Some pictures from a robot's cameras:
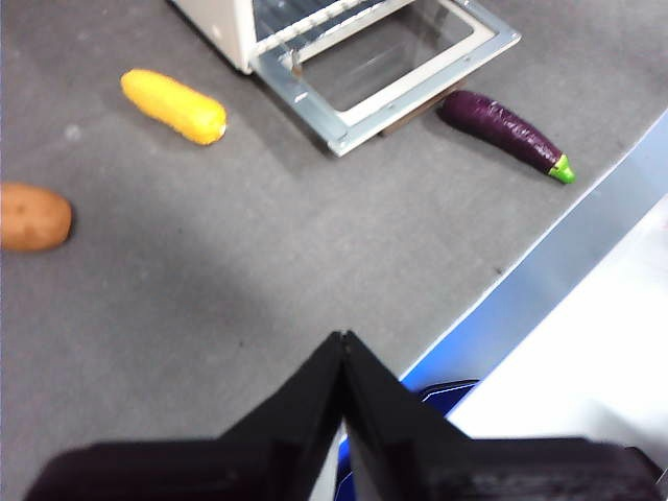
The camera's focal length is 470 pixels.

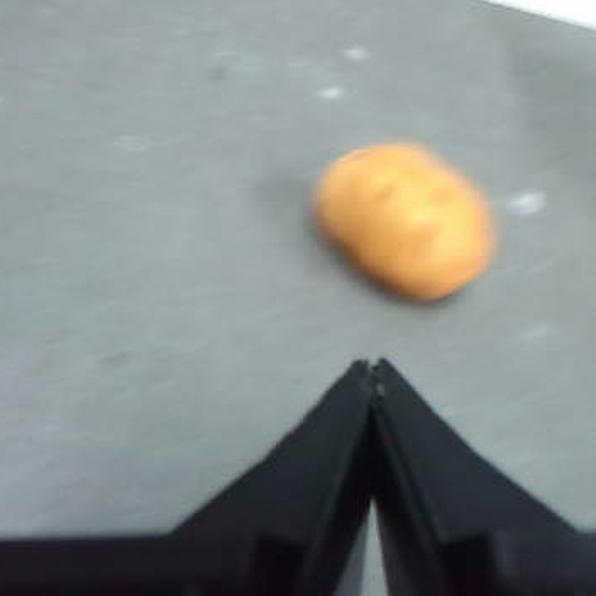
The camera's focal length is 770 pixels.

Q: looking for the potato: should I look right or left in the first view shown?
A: Left.
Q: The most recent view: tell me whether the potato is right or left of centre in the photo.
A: Right.
